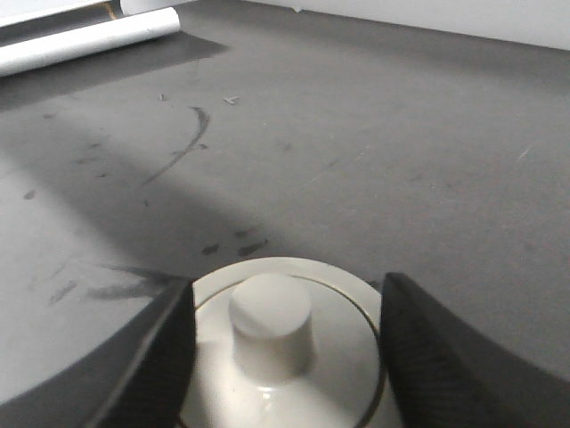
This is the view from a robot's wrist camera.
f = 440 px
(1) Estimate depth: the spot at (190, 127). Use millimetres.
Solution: Estimated at 446 mm.
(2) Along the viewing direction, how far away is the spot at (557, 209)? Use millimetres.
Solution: About 313 mm from the camera.
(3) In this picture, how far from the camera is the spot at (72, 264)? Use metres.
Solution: It's roughly 0.284 m from the lens.
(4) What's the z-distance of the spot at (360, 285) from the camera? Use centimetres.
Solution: Around 14.4 cm.
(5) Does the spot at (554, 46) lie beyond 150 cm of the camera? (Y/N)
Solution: N
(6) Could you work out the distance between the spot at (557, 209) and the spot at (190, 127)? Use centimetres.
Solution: 32.7 cm or so.
